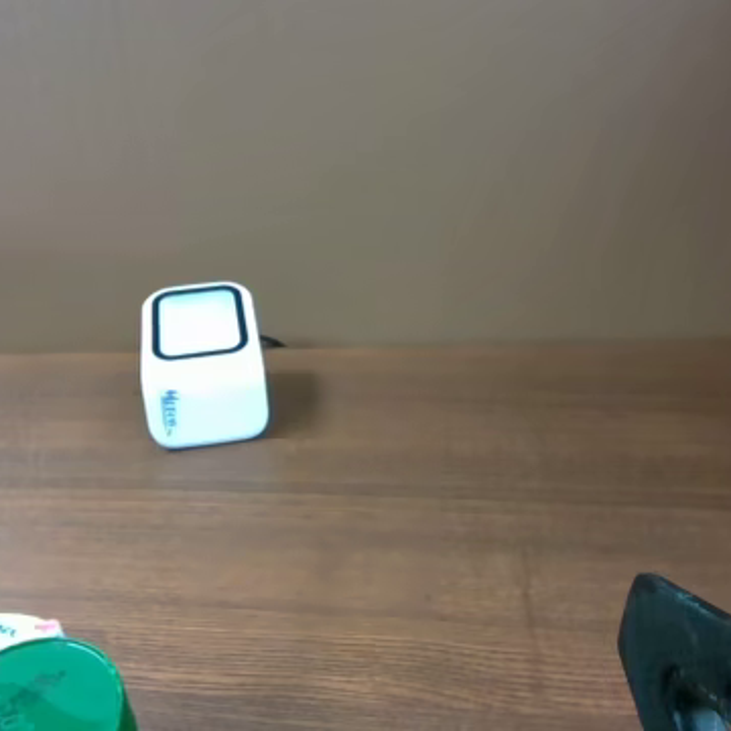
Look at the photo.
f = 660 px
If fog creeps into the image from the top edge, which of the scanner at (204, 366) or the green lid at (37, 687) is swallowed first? the scanner
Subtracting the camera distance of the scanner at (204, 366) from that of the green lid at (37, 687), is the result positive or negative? negative
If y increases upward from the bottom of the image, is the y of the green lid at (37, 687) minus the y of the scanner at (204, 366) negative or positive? negative
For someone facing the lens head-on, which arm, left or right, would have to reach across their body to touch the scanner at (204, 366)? left
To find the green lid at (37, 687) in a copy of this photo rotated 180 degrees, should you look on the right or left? right
